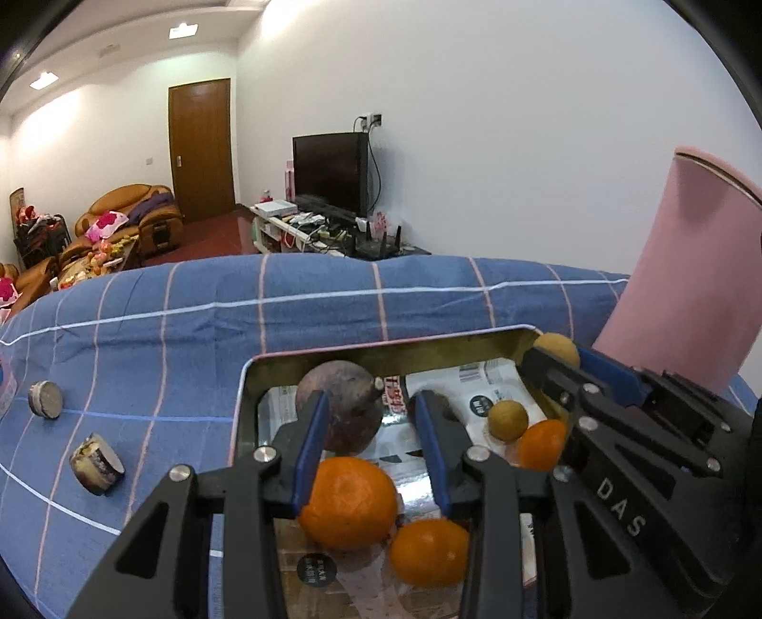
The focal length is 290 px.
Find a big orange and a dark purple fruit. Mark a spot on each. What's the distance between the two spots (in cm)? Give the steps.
Big orange: pixel (350, 505), depth ≈ 10.3 cm
Dark purple fruit: pixel (341, 410), depth ≈ 13.9 cm
Offset in the image plane ≈ 3.2 cm
Depth offset = 13.9 - 10.3 = 3.6 cm
Straight-line distance = √(offset in the image plane² + depth offset²) = √(3.2² + 3.6²) = 4.8 cm
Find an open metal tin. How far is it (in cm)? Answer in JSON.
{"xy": [381, 348], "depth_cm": 17.6}
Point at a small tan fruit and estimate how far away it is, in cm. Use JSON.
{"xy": [508, 419], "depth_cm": 15.9}
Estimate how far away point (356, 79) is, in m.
1.22
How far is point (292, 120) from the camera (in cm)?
188.2
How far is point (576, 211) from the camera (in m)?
0.72
